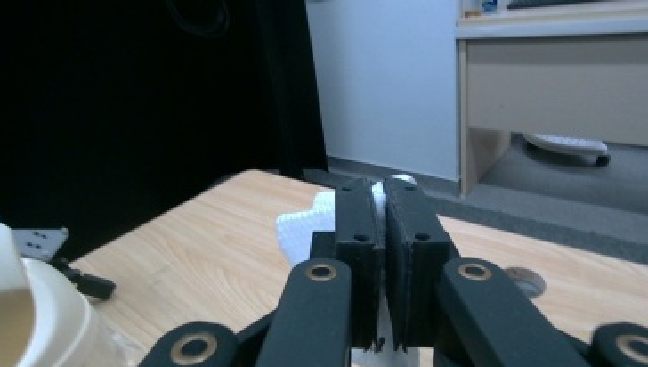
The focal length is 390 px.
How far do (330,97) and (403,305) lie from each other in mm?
1889

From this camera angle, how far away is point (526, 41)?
1.262 meters

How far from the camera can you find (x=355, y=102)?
6.003ft

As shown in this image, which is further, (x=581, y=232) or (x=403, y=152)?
(x=403, y=152)

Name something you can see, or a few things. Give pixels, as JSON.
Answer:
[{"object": "tissue", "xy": [299, 227]}]

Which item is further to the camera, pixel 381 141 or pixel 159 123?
pixel 381 141

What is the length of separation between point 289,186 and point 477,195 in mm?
1195

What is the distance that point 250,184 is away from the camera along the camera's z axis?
0.734 meters

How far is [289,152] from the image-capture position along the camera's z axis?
1825 mm

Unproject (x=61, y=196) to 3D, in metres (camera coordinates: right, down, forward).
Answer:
(-0.880, 0.045, 1.336)

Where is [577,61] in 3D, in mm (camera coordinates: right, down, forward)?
(811, -390, 1190)

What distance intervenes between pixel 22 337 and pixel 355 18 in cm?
164.3

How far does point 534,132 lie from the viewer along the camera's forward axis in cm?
137.3

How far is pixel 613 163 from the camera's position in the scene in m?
1.680

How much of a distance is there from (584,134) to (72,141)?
1731 mm

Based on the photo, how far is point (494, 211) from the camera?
1.518 m

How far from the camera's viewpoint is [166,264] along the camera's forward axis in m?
0.544

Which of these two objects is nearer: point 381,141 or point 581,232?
point 581,232
